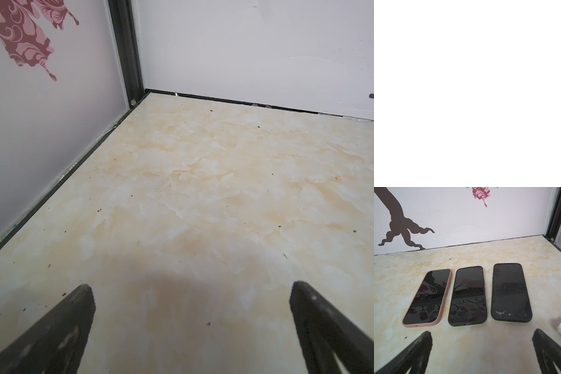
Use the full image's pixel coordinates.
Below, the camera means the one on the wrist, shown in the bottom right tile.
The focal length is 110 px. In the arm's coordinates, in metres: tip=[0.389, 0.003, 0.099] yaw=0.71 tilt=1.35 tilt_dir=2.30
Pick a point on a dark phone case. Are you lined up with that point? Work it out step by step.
Dark phone case: pixel (511, 291)
Going straight down, the gripper lands at: (487, 363)
Error right in the image ≈ 0.058 m
Error up in the image ≈ 0.111 m
Image right, in the arm's axes = (cos(yaw), sin(yaw)) = (cos(0.71), sin(0.71)) = (0.758, 0.652)
Image up, in the arm's axes = (-sin(yaw), cos(yaw)) = (-0.652, 0.758)
Move = error right × image right + error up × image up = 0.058 × (0.758, 0.652) + 0.111 × (-0.652, 0.758) = (-0.028, 0.122) m
New position = tip + move = (0.389, 0.003) + (-0.028, 0.122) = (0.361, 0.125) m
Length of the move = √((-0.028)² + 0.122²) = 0.125 m
Lined up (within 0.02 m)? 0.125 ≥ 0.02, so no
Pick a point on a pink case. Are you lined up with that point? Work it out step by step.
Pink case: pixel (443, 303)
Going straight down, the gripper lands at: (487, 363)
Error right in the image ≈ -0.088 m
Error up in the image ≈ 0.098 m
Image right, in the arm's axes = (cos(yaw), sin(yaw)) = (cos(0.71), sin(0.71)) = (0.758, 0.652)
Image up, in the arm's axes = (-sin(yaw), cos(yaw)) = (-0.652, 0.758)
Move = error right × image right + error up × image up = -0.088 × (0.758, 0.652) + 0.098 × (-0.652, 0.758) = (-0.131, 0.017) m
New position = tip + move = (0.389, 0.003) + (-0.131, 0.017) = (0.258, 0.020) m
Length of the move = √((-0.131)² + 0.017²) = 0.132 m
Lined up (within 0.02 m)? 0.132 ≥ 0.02, so no
